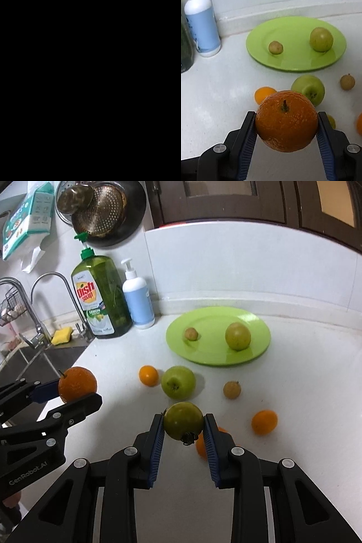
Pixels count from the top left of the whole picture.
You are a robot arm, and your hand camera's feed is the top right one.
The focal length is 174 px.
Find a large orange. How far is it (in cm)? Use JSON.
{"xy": [287, 124], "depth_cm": 9.3}
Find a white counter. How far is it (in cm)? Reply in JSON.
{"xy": [198, 106], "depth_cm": 26.6}
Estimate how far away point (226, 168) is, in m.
0.069
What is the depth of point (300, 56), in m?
0.355
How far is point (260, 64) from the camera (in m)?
0.346
